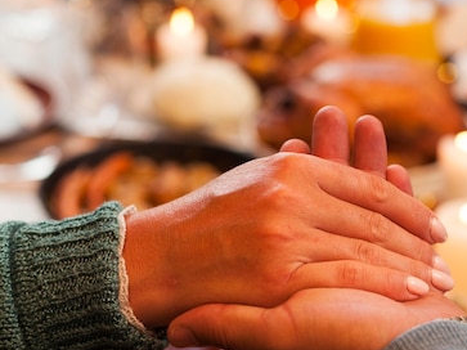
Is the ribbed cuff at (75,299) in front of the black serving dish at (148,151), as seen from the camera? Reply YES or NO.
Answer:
YES.
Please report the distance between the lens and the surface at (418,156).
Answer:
Around 1.60 m.
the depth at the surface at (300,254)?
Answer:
Depth: 1.04 m.
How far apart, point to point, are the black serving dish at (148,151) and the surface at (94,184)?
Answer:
Around 0.11 m.
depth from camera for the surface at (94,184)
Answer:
Approximately 1.57 m.
